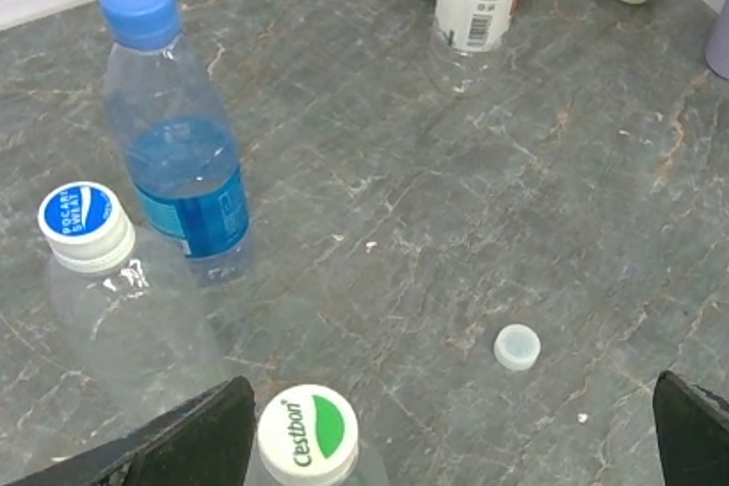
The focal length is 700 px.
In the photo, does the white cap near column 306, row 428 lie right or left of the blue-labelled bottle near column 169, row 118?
right
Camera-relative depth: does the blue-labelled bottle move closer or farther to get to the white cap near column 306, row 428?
closer
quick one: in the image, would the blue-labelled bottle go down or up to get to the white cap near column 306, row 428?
down
